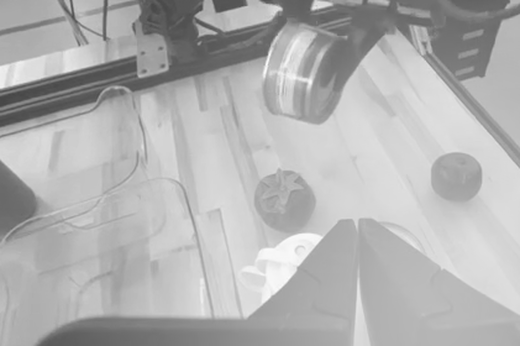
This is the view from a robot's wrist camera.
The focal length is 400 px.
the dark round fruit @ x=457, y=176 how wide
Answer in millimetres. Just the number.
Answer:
54
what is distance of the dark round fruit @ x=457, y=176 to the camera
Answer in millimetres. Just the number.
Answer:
434
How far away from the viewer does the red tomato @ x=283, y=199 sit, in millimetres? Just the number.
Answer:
416
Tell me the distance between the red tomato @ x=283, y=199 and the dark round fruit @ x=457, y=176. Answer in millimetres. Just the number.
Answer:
190
